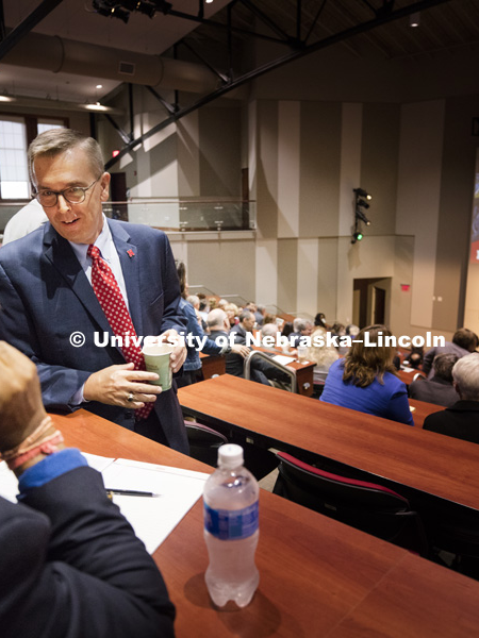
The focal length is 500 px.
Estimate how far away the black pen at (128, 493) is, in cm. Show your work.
Edges: (106, 491), (158, 495)
True size across the view: about 11.0 cm
Size in the image = sqrt((158 - 106)^2 + (495 - 491)^2) = 52 px
Distance from the camera = focal length * true size / size in the image = 500 * 11.0 / 52 = 105.8 cm
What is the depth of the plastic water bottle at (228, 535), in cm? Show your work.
Edges: (225, 444), (225, 606)
True size across the view: about 26.5 cm
Size in the image = 606 - 444 = 162 px
Distance from the camera = focal length * true size / size in the image = 500 * 26.5 / 162 = 81.8 cm
